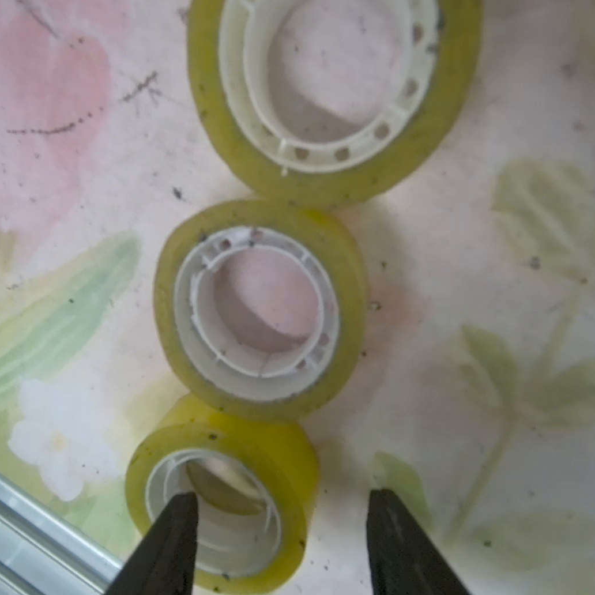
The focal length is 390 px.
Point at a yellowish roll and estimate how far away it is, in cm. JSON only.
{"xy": [251, 526], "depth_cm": 10.6}
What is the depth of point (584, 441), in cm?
8.5
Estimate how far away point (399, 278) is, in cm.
8.7
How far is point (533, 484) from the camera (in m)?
0.091
